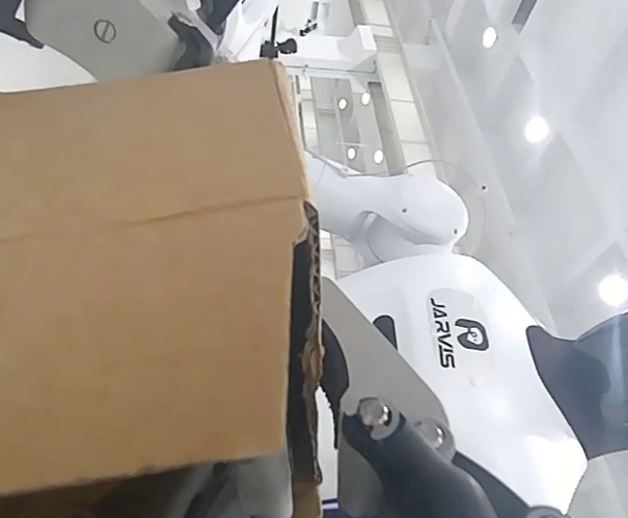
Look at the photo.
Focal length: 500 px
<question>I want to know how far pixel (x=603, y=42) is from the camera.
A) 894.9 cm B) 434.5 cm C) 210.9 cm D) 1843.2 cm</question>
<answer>B</answer>
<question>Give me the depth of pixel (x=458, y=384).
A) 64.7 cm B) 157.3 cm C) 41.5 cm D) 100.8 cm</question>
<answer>C</answer>
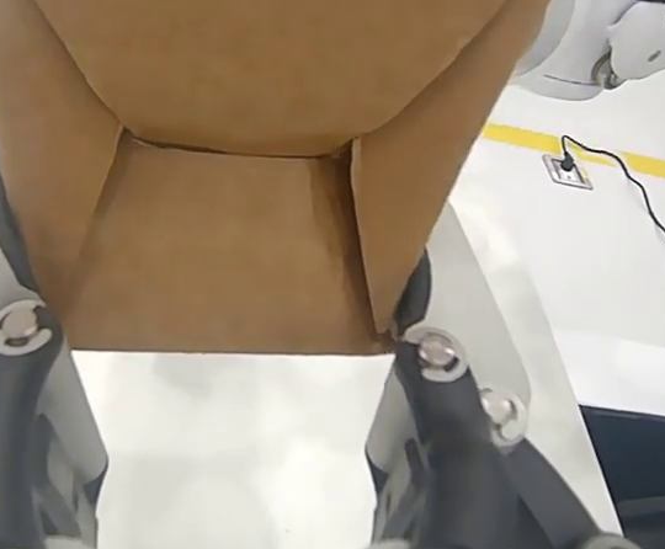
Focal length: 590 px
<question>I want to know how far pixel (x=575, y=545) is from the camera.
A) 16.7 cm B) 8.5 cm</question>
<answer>B</answer>
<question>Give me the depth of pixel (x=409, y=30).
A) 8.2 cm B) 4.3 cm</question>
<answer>A</answer>
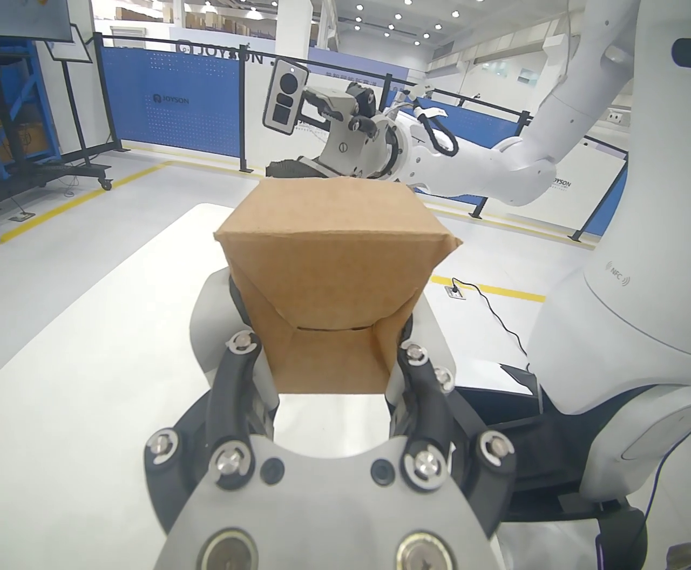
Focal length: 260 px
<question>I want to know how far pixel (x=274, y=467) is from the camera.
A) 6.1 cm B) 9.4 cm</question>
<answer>A</answer>
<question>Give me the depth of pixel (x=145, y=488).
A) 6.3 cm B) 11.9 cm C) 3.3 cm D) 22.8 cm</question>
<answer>D</answer>
